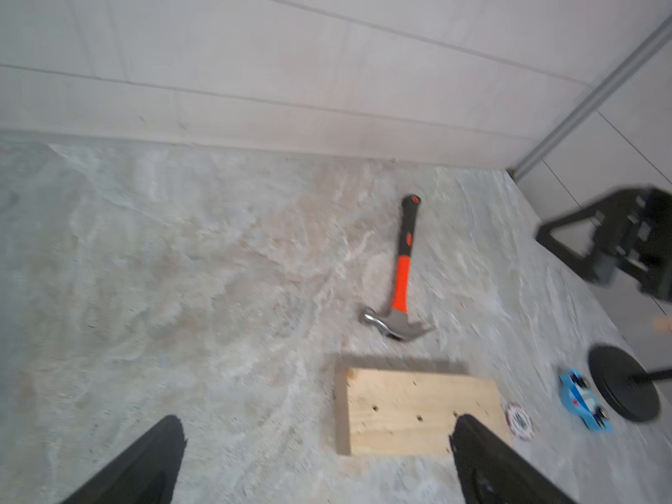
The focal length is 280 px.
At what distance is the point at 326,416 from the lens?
30.1 cm

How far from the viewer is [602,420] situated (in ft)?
1.317

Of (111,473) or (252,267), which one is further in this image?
(252,267)

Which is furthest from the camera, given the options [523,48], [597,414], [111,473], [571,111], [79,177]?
[571,111]

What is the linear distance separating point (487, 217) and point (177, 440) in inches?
24.53

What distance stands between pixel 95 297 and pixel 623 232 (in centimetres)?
49.1

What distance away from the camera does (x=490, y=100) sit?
1.905 feet

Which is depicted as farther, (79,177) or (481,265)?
(481,265)

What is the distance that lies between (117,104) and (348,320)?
471 mm

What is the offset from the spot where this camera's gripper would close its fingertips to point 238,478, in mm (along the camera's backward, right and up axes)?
(-155, -85, -143)

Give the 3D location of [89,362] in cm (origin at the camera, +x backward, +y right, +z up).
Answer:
(-25.3, -23.9, -10.0)

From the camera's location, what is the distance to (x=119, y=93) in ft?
1.375

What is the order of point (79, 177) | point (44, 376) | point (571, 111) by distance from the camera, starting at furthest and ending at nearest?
point (571, 111), point (79, 177), point (44, 376)

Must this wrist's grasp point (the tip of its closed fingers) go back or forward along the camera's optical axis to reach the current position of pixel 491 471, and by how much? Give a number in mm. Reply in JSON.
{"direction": "back", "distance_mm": 20}

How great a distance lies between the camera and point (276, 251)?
384 mm

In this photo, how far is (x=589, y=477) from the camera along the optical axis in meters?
0.371

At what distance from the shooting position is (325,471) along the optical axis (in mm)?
275

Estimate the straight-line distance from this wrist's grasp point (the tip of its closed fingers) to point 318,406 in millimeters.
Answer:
236

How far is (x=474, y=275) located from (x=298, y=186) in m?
0.326

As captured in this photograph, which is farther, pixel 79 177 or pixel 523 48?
pixel 523 48

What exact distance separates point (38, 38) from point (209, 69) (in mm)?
205

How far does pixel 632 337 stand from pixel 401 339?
0.500 metres

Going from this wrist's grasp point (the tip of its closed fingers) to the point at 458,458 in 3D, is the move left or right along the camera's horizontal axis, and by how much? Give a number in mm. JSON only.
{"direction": "right", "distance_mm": 45}

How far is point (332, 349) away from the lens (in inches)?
13.44

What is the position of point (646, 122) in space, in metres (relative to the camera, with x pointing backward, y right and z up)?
(-0.609, 0.610, 0.239)

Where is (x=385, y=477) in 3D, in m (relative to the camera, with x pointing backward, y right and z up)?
(-0.291, 0.051, -0.223)

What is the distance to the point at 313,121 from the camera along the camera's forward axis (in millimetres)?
531
